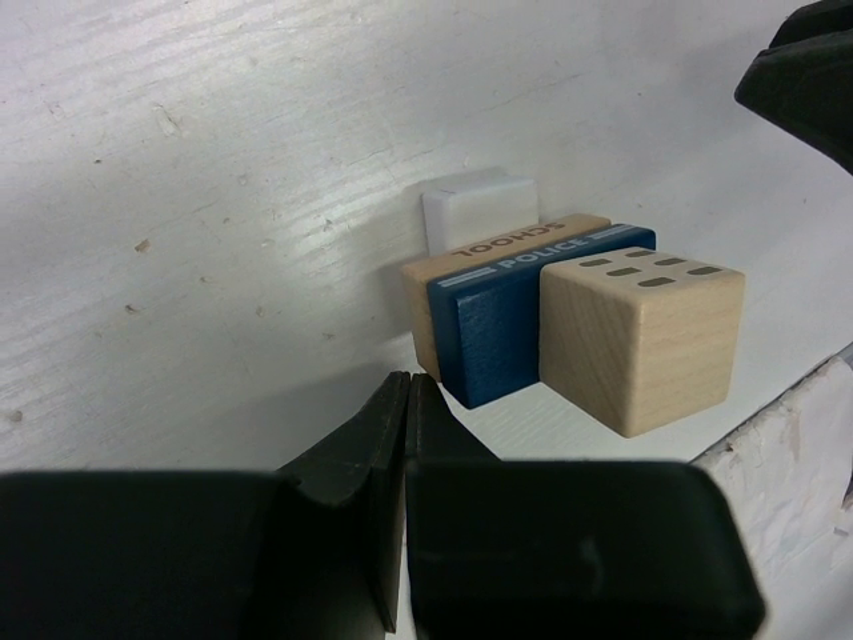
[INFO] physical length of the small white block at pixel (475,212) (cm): 3.1
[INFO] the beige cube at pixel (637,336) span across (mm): 40
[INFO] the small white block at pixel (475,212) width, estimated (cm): 1.4
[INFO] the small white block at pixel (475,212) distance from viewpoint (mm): 135
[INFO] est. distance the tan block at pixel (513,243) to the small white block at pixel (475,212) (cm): 1.3
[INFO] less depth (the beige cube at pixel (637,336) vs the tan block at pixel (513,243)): beige cube
